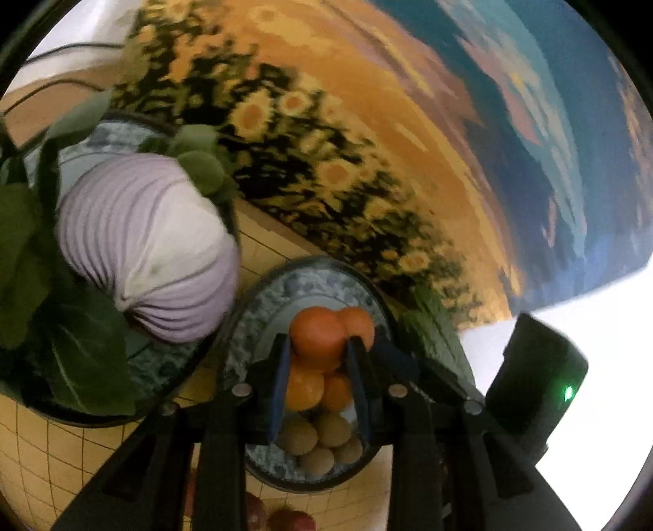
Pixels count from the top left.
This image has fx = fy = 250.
How far does the camera sit from pixel column 351, row 322? Round it. Answer in a sentence.
That's 0.14 m.
What's the camera depth reading for pixel column 123, row 399? Round it. Answer in a sentence.
Its depth is about 0.07 m.
Tell which is farther away: pixel column 112, row 228 or pixel column 406, row 205. Tell me briefly.
Pixel column 406, row 205, by depth.
Going by depth from the camera, is pixel column 167, row 254 the nearer one relative to pixel column 320, row 165? Write 1 for yes and 0 for no.
1
pixel column 144, row 262 further than 0.034 m from cam
Write 1 for yes and 0 for no.
1
